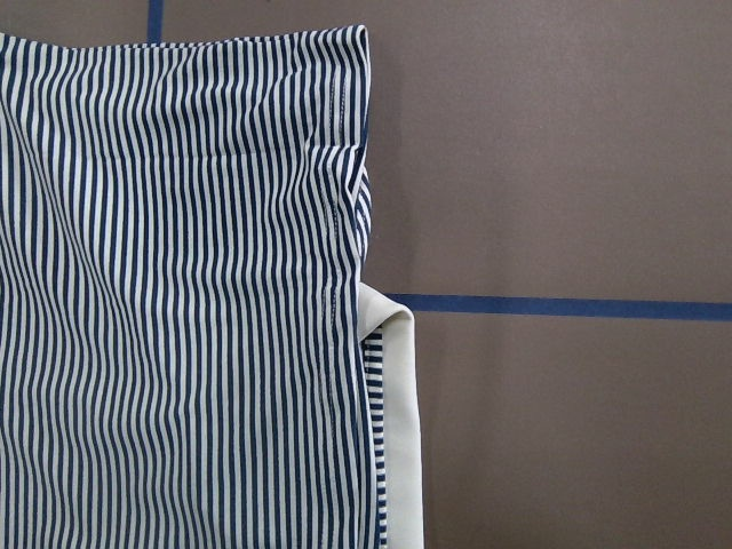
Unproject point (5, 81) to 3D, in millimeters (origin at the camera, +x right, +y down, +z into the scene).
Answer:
(-227, -120, 329)

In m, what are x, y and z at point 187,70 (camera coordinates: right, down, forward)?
(-0.111, -0.125, 0.325)

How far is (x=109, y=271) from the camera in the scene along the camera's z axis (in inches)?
12.31

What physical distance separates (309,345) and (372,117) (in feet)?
0.46

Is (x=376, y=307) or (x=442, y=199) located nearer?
(x=376, y=307)

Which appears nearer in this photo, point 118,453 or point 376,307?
point 376,307

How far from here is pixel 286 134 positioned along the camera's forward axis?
0.31 m

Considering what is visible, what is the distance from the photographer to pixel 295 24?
1.076ft

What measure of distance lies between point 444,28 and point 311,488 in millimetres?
281

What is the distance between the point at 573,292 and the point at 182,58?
27.4 cm

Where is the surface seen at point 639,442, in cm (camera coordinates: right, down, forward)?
(15.0, 9.3, 29.0)

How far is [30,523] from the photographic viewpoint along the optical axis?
31.6 cm

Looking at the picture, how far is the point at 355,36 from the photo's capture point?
311 millimetres

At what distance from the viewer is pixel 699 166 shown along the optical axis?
298 millimetres

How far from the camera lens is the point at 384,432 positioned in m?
0.29

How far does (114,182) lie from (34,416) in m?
0.15

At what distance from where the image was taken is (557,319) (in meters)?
0.30

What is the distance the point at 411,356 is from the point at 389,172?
4.30 inches

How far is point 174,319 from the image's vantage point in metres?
0.31

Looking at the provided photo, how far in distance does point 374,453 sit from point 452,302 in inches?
3.74
